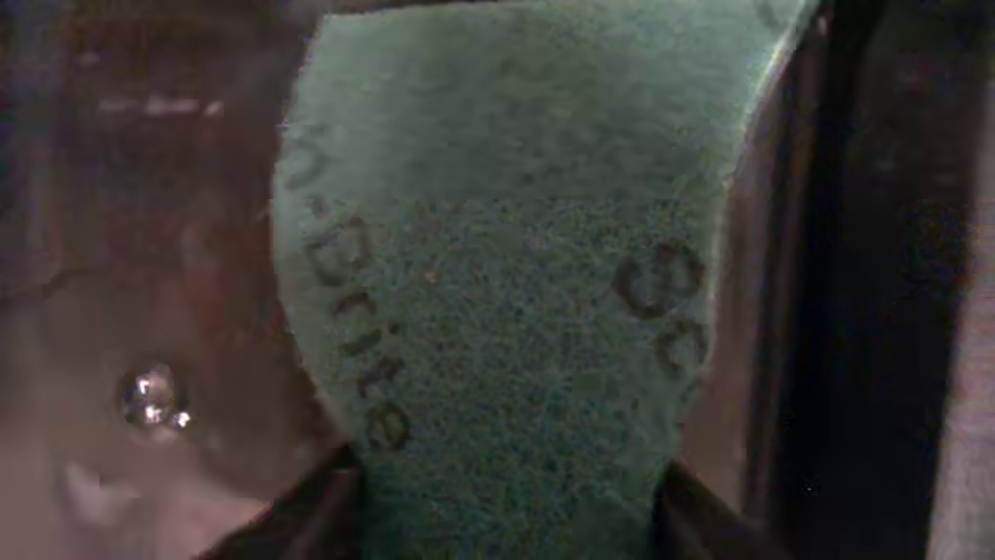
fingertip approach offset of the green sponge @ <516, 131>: 10 mm.
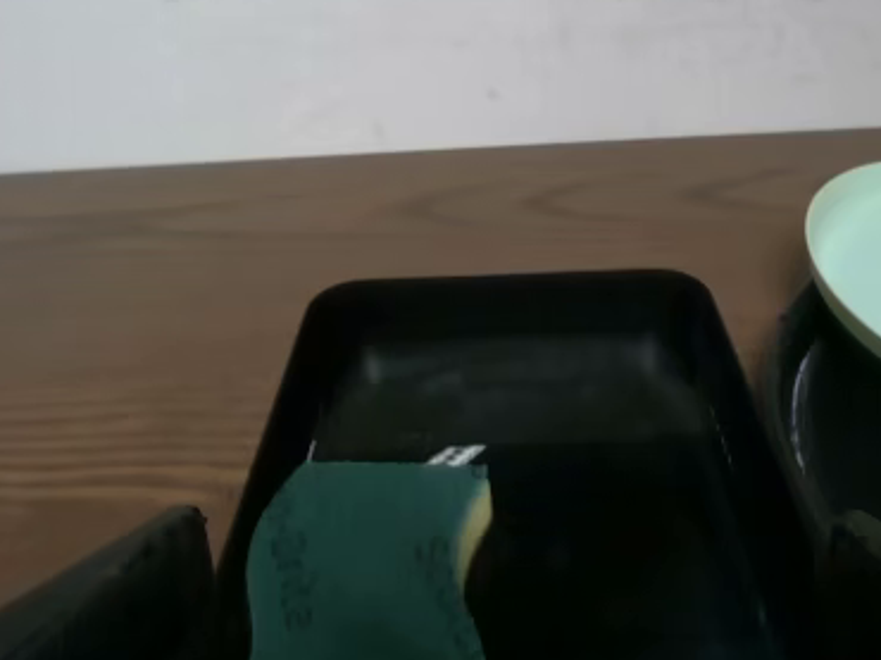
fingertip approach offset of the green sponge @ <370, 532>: 116 mm.
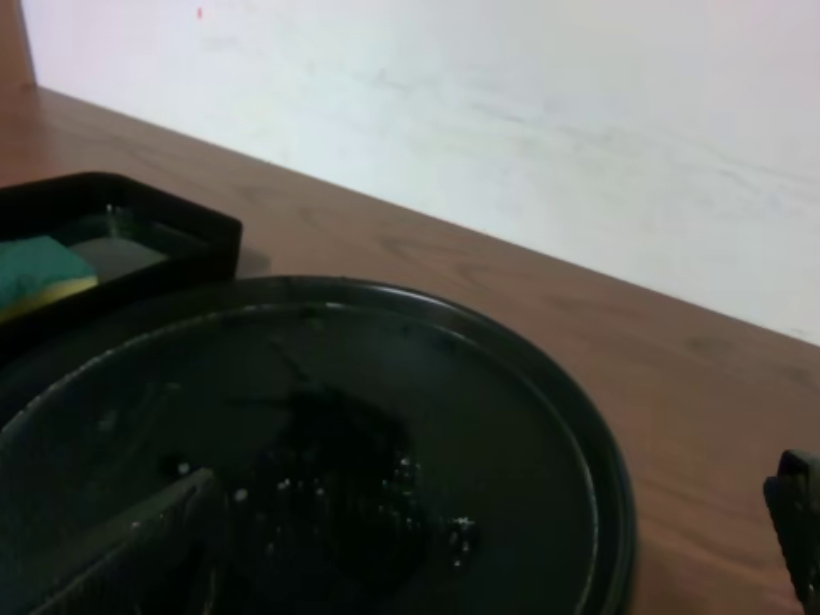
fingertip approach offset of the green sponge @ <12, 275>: 265 mm.
